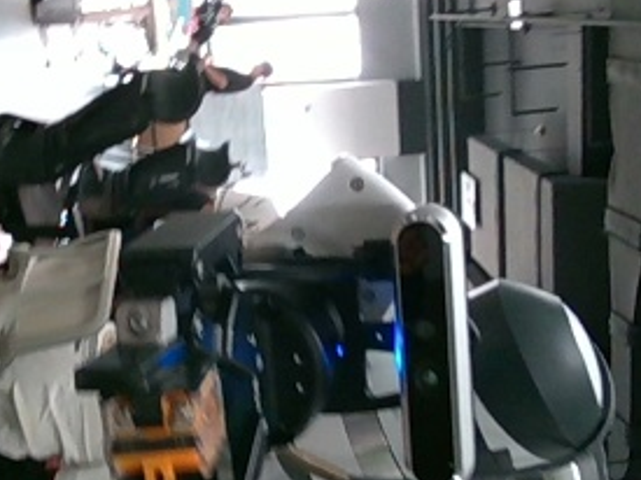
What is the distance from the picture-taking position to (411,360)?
0.30 meters

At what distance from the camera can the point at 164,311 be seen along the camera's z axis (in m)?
0.28

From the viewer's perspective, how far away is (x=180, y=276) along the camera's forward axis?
0.951 ft

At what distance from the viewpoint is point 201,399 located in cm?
28.3

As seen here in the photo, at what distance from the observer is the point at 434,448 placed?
12.02 inches
